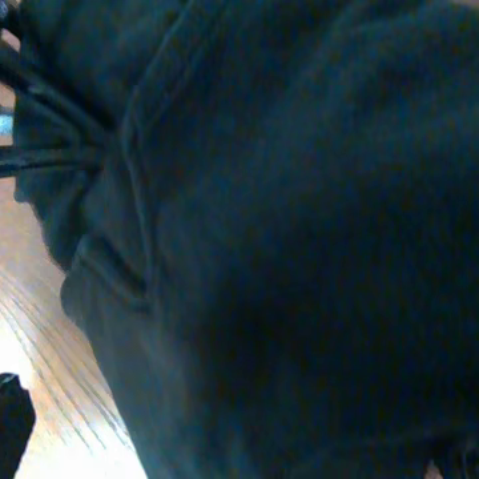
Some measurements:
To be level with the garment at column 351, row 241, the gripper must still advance 2.6 centimetres.
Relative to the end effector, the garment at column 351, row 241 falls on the right.
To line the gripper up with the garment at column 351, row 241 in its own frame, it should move 3.1 centimetres right and 2.5 centimetres up.
